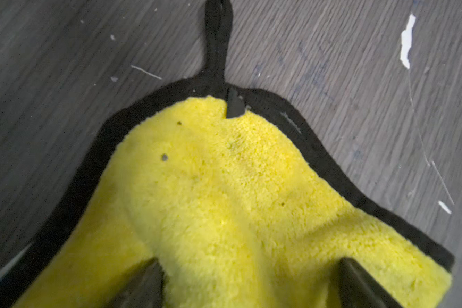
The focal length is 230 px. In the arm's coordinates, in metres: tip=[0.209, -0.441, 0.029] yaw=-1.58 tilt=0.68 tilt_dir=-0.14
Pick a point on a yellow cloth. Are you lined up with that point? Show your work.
Yellow cloth: at (249, 230)
Where the gripper would land, going straight down: (247, 274)
Error right in the picture: about 0.000 m
Error up in the picture: about 0.017 m
Picture right, in the arm's axes = (cos(yaw), sin(yaw)) = (cos(-1.58), sin(-1.58)) = (-0.009, -1.000)
Picture up, in the arm's axes = (-sin(yaw), cos(yaw)) = (1.000, -0.009)
Move = error right * picture right + error up * picture up = 0.000 * (-0.009, -1.000) + 0.017 * (1.000, -0.009) = (0.017, 0.000) m
Goal = tip + move = (0.209, -0.441) + (0.017, 0.000) = (0.226, -0.441) m
Length of the move = sqrt(0.017^2 + 0.000^2) = 0.017 m
Lined up (within 0.02 m)? 0.017 < 0.02, so yes
